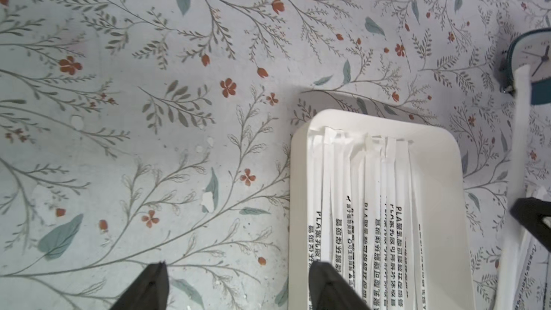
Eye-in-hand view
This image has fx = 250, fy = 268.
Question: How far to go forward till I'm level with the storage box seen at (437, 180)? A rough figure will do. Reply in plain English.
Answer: Projected onto the approach axis, the distance from the fingertips to the storage box comes to 156 millimetres.

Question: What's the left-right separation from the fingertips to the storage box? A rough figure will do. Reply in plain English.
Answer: Taken left-right from the claw, the storage box is located 204 millimetres right.

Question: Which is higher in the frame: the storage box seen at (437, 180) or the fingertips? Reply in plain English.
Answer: In the frame, the storage box seen at (437, 180) appears higher than the fingertips.

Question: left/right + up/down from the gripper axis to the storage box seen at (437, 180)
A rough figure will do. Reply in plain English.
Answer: To line the gripper up with the storage box seen at (437, 180) in its own frame, it should move 204 millimetres right and 75 millimetres down.

